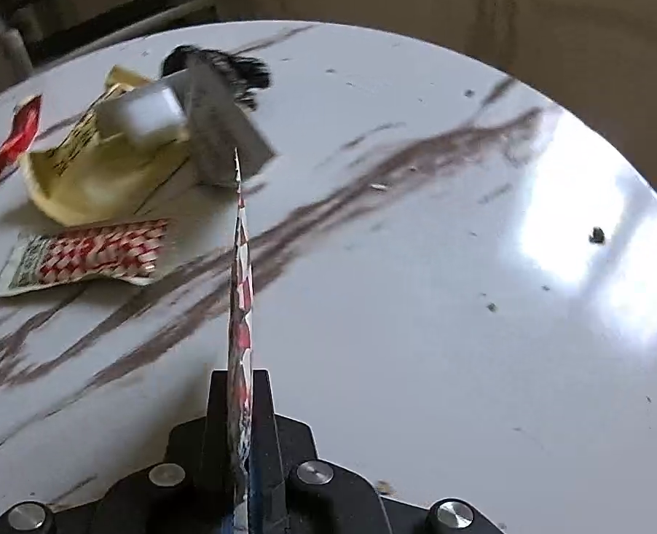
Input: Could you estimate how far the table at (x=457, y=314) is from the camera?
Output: 0.143 m
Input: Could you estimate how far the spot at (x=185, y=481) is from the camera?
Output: 0.072 m
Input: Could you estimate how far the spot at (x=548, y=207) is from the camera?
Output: 0.173 m
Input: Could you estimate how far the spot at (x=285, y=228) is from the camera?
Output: 0.169 m
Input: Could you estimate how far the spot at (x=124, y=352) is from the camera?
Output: 0.135 m
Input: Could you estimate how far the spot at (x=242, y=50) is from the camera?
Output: 0.275 m
